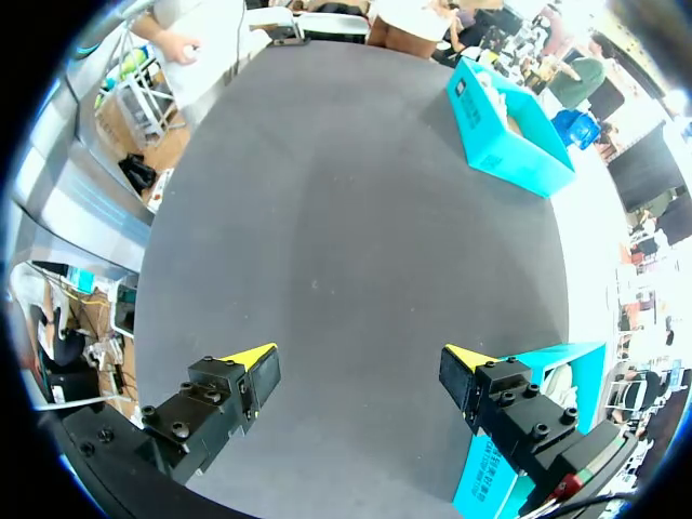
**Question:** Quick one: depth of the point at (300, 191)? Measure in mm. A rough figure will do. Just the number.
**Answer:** 359

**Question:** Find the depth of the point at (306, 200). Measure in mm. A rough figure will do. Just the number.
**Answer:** 357

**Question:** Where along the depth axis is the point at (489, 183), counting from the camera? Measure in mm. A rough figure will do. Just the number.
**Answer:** 441

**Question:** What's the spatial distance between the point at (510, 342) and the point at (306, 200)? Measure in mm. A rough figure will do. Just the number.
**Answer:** 462

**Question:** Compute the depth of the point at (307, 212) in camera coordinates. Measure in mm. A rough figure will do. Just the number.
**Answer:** 353

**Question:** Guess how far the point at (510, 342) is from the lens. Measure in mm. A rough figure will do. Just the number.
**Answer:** 359

